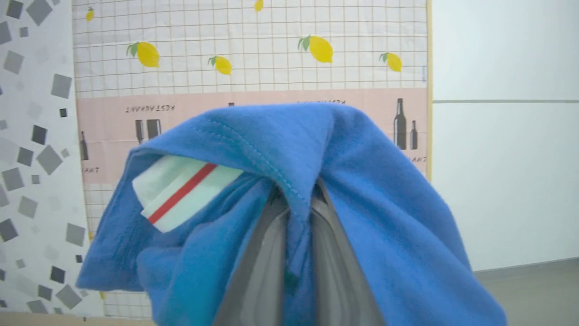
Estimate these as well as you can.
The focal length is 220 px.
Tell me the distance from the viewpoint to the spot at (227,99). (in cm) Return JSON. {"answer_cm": 72.4}
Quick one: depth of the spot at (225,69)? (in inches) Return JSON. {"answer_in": 28.3}
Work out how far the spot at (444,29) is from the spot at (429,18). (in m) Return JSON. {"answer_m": 0.255}
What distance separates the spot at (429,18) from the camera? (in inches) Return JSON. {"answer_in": 28.1}
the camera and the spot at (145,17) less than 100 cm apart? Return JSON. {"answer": true}
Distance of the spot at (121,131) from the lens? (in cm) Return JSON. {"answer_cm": 73.4}
